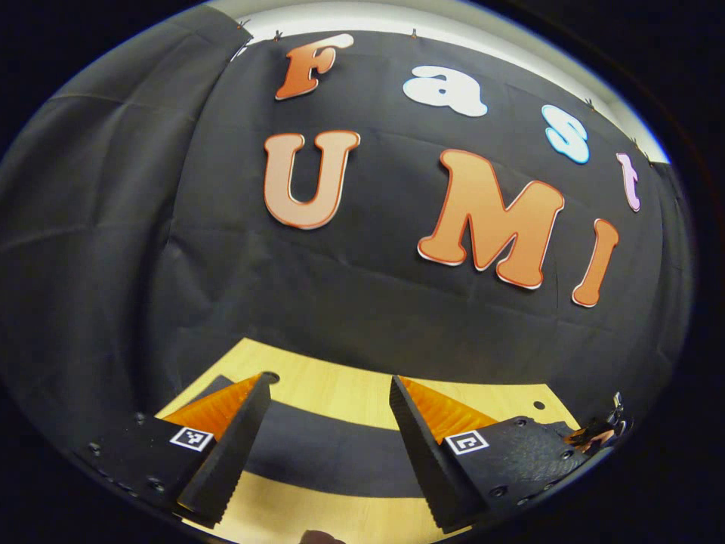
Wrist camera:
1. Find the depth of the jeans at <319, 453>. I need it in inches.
12.5 inches.
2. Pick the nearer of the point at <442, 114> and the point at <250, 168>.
The point at <442, 114>.
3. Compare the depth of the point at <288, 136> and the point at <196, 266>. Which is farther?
The point at <196, 266>.
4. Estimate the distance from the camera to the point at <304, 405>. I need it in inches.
17.8 inches.
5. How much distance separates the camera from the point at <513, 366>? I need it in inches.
24.7 inches.
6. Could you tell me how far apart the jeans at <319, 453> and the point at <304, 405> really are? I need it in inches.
5.9 inches.
